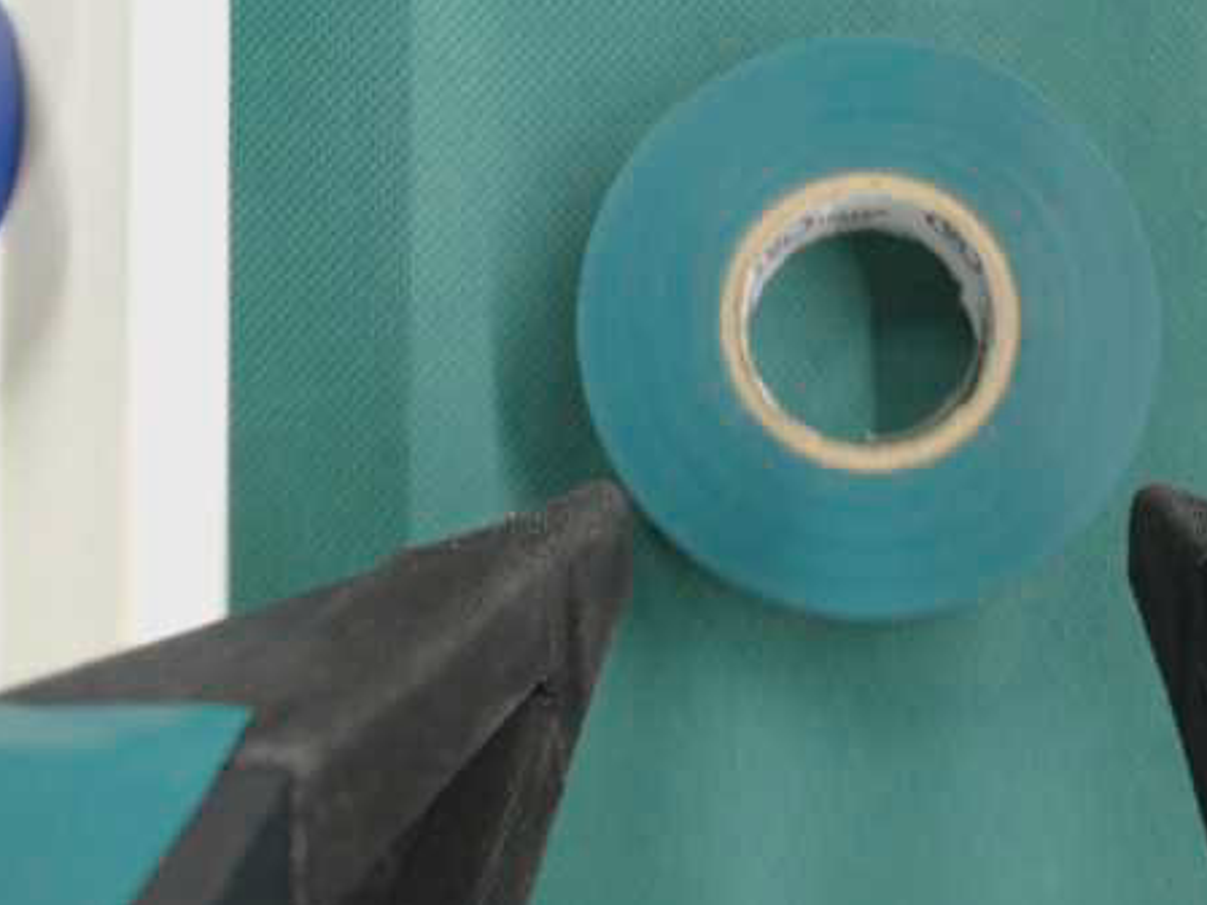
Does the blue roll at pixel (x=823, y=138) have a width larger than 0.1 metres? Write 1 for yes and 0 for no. 0
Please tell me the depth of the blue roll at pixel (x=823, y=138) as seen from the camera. 0.214 metres
